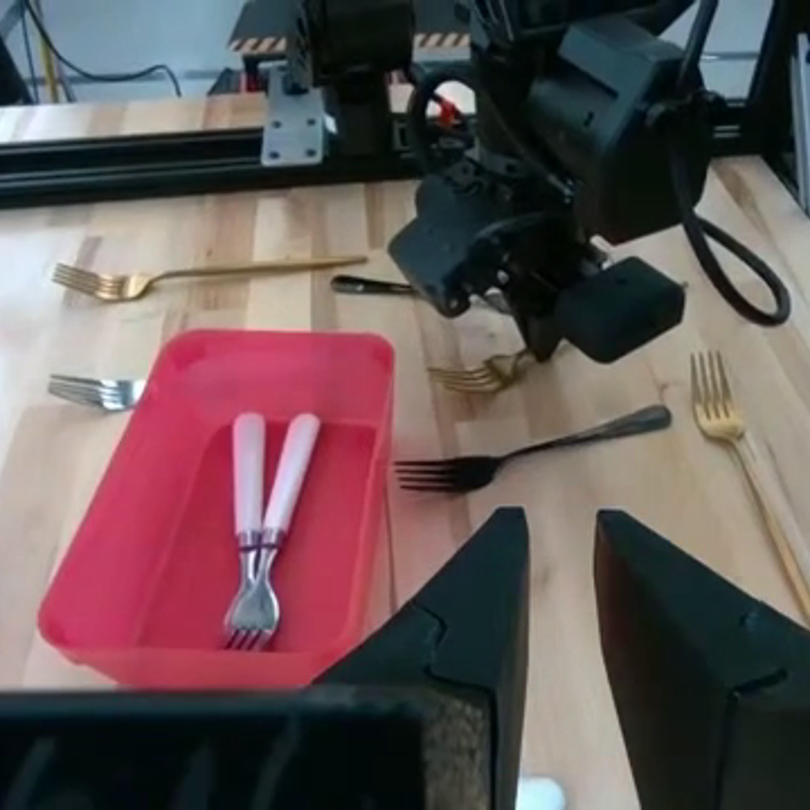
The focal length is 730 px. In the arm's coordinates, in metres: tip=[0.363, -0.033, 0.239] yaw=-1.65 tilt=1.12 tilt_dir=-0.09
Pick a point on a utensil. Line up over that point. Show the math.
Utensil: at (462, 473)
Going straight down, the gripper lands: below the picture
Error right in the picture ~ -0.027 m
Error up in the picture ~ 0.204 m
Picture right, in the arm's axes = (cos(yaw), sin(yaw)) = (cos(-1.65), sin(-1.65)) = (-0.079, -0.997)
Picture up, in the arm's axes = (-sin(yaw), cos(yaw)) = (0.997, -0.079)
Move = error right * picture right + error up * picture up = -0.027 * (-0.079, -0.997) + 0.204 * (0.997, -0.079) = (0.206, 0.011) m
Target = tip + move = (0.363, -0.033) + (0.206, 0.011) = (0.569, -0.022) m
Length of the move = sqrt(0.206**2 + 0.011**2) = 0.206 m
Lined up to begin with (within 0.02 m)? 0.206 >= 0.02, so no
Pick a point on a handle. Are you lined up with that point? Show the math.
Handle: at (302, 430)
Going straight down, the gripper lands: below the picture
Error right in the picture ~ -0.120 m
Error up in the picture ~ 0.228 m
Picture right, in the arm's axes = (cos(yaw), sin(yaw)) = (cos(-1.65), sin(-1.65)) = (-0.079, -0.997)
Picture up, in the arm's axes = (-sin(yaw), cos(yaw)) = (0.997, -0.079)
Move = error right * picture right + error up * picture up = -0.120 * (-0.079, -0.997) + 0.228 * (0.997, -0.079) = (0.237, 0.102) m
Target = tip + move = (0.363, -0.033) + (0.237, 0.102) = (0.600, 0.069) m
Length of the move = sqrt(0.237**2 + 0.102**2) = 0.258 m
Lined up (within 0.02 m)? 0.258 >= 0.02, so no
